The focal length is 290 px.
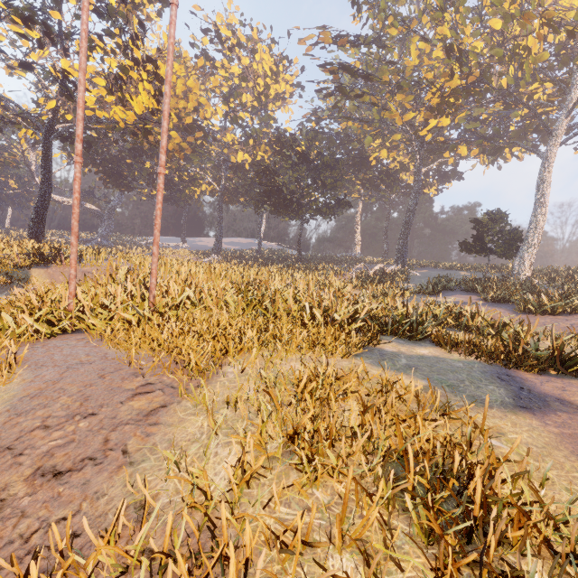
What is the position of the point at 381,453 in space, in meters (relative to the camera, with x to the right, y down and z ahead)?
(0.94, 1.67, 2.93)

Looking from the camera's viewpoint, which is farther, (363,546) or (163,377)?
(163,377)

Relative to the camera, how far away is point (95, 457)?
320cm

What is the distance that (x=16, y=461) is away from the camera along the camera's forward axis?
3.08 meters

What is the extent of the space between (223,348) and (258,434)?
3.13 meters

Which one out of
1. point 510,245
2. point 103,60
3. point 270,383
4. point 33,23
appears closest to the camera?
point 270,383

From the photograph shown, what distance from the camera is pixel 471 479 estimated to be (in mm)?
2781

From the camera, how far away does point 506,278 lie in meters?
23.9

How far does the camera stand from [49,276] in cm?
1688

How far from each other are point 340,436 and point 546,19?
28.1 m

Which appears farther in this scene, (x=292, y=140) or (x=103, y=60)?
(x=292, y=140)

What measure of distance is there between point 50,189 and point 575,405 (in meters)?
36.0

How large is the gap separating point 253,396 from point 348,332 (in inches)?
172

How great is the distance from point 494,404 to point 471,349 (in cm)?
317

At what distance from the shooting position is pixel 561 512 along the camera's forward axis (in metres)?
2.41

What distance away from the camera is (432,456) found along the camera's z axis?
2.95m

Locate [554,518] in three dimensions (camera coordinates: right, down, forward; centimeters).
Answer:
(215, 186, 234)

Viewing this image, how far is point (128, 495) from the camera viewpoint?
2734 mm

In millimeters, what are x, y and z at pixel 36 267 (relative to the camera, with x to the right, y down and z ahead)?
(-14739, -1239, 16875)

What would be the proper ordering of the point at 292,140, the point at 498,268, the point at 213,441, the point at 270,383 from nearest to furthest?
1. the point at 213,441
2. the point at 270,383
3. the point at 498,268
4. the point at 292,140

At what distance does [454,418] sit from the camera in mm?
3730

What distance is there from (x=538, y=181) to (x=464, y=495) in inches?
1204

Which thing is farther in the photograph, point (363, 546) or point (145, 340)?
point (145, 340)
